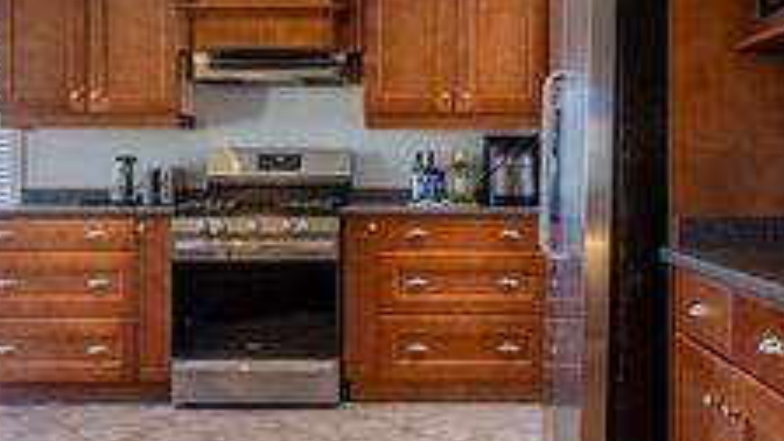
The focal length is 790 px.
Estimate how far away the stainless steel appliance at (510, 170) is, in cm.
408.6
